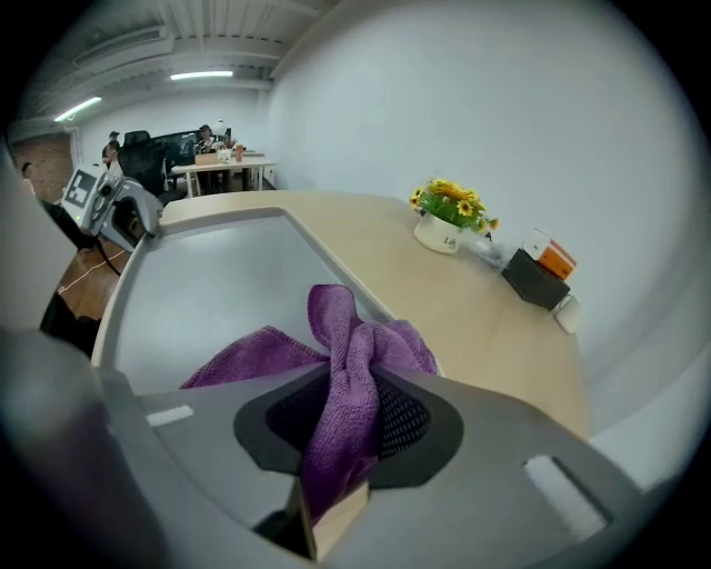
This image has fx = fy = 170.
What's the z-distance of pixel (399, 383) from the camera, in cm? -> It's about 7.1 cm away.
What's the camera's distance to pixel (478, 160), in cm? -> It's roughly 49.4 cm from the lens.
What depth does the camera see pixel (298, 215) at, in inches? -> The camera is 14.5 in from pixel (298, 215).
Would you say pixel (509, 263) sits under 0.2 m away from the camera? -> No
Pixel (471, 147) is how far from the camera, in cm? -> 49.1 cm or so.
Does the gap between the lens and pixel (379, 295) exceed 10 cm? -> Yes
